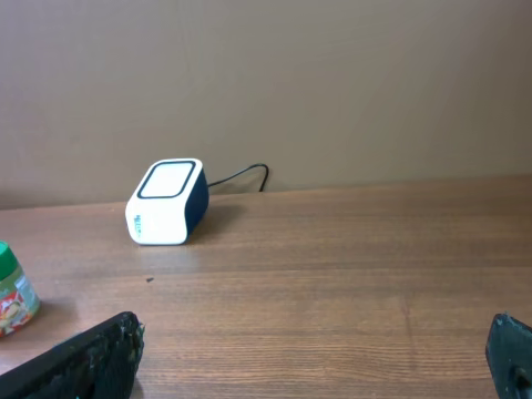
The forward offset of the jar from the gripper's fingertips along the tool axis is 8.1 inches.
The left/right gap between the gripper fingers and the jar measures 12.4 inches left.
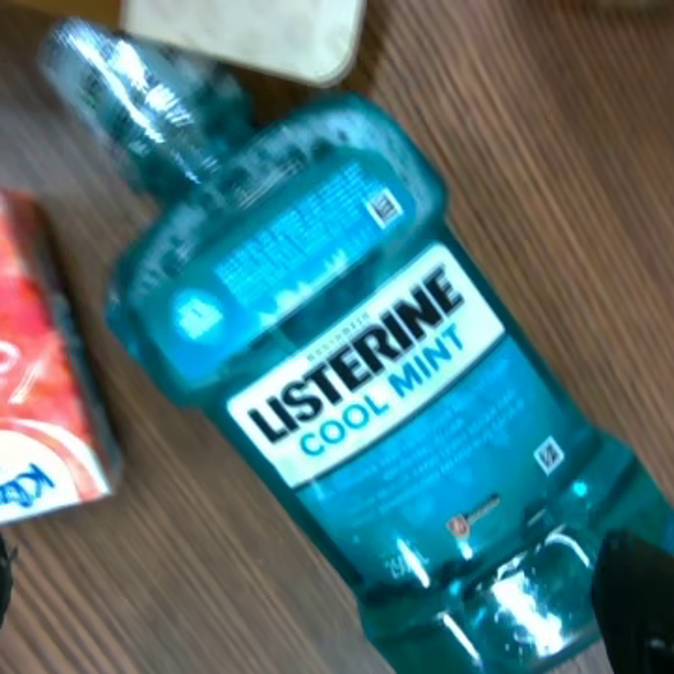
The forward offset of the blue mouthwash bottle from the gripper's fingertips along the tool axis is 1.2 inches.
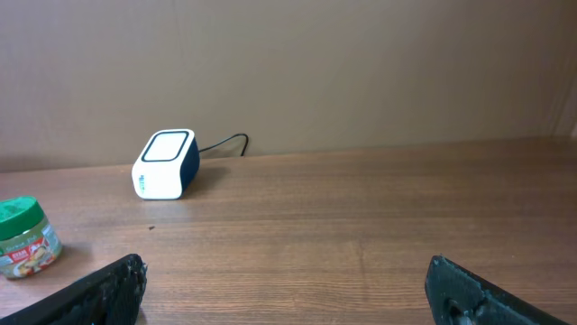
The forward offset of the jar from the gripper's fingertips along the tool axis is 8.1 inches.
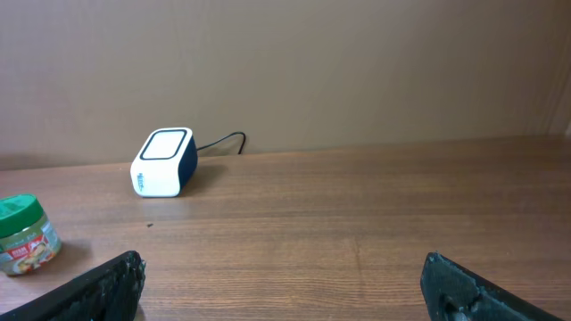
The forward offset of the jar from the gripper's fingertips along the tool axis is 8.1 inches.
